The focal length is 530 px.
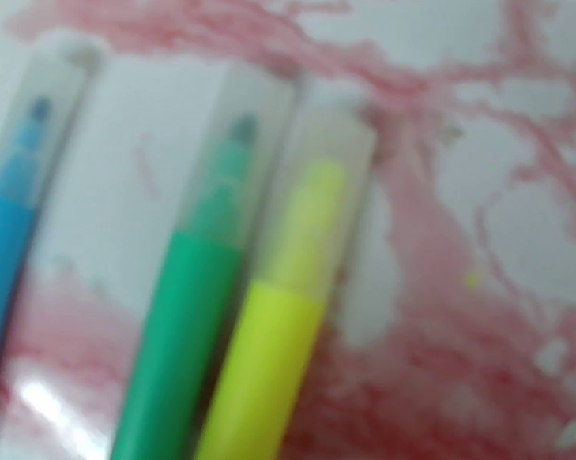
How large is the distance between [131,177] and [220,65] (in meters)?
0.033

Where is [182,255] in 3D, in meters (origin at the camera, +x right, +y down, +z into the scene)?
(-0.020, 0.005, 0.100)

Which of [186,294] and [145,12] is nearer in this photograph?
[186,294]

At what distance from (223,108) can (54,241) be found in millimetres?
51

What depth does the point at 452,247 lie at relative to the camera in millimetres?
106

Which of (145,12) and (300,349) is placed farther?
(145,12)

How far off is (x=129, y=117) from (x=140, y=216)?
0.95 inches

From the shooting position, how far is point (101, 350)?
112 millimetres

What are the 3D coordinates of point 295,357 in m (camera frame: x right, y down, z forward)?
(0.002, 0.024, 0.097)

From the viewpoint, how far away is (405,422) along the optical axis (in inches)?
4.03

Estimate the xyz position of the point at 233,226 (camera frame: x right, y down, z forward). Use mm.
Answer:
(-11, -1, 104)

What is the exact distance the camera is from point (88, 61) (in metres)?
0.123

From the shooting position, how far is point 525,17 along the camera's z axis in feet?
0.363

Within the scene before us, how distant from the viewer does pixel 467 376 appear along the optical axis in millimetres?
102

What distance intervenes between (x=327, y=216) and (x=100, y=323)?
0.184ft

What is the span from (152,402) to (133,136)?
60 mm

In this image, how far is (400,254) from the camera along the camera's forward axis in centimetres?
10.7

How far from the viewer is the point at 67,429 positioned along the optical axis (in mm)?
111

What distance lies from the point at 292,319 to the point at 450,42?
72mm

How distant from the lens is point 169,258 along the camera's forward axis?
101 millimetres
